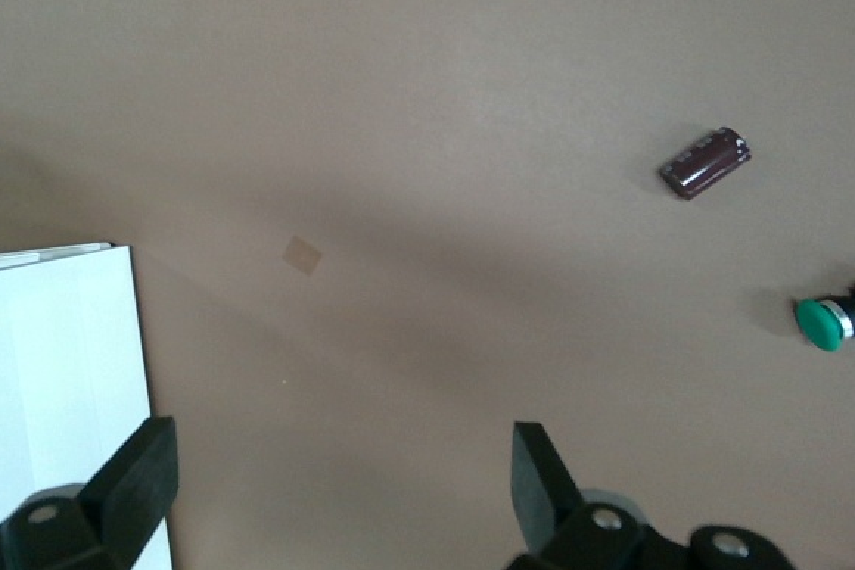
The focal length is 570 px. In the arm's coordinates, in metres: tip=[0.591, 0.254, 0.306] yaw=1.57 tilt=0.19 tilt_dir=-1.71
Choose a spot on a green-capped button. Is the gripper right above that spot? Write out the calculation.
Green-capped button: at (820, 326)
Going straight down, the gripper lands at: (441, 264)
Offset right in the picture ~ 0.271 m
Offset up in the picture ~ -0.037 m
Picture right, in the arm's axes = (cos(yaw), sin(yaw)) = (cos(1.57), sin(1.57)) = (0.001, 1.000)
Picture up, in the arm's axes = (-sin(yaw), cos(yaw)) = (-1.000, 0.001)
Move = offset right * picture right + offset up * picture up = 0.271 * (0.001, 1.000) + (-0.037) * (-1.000, 0.001) = (0.037, 0.271) m
Goal = tip + move = (0.591, 0.254) + (0.037, 0.271) = (0.628, 0.525) m
Distance to move = sqrt(0.037**2 + 0.271**2) = 0.274 m
Lined up (within 0.02 m)? 0.274 >= 0.02, so no
